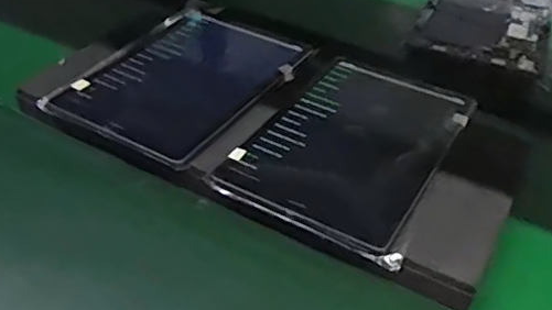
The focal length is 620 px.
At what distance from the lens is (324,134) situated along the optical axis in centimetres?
59.9

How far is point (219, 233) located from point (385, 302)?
15.7cm

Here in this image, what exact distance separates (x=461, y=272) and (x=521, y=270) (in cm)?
7.1

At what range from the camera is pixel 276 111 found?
0.628 m

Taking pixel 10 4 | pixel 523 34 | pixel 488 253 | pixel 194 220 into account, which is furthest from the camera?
pixel 10 4

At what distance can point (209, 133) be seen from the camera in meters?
0.591

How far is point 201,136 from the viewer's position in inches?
23.11

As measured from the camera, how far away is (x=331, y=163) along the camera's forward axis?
0.570 m

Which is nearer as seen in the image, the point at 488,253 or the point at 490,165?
the point at 488,253

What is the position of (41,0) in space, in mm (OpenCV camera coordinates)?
(-441, -291, 1176)

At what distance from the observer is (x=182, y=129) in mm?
605

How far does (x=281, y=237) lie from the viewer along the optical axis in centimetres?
54.2

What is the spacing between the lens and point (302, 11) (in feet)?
3.555

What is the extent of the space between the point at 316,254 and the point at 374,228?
0.059 m

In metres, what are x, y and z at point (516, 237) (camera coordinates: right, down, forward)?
(0.209, 0.072, 0.536)

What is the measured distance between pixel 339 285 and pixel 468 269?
0.111 metres

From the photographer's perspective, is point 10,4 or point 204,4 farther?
point 10,4

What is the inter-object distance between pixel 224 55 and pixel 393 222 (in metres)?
0.287

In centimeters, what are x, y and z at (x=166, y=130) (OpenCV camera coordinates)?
(-10.6, -2.4, 61.0)

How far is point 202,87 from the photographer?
0.640 meters

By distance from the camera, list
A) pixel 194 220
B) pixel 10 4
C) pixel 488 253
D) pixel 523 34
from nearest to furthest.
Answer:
1. pixel 488 253
2. pixel 194 220
3. pixel 523 34
4. pixel 10 4

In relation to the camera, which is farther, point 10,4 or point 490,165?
point 10,4

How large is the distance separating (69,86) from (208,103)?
14.3 cm
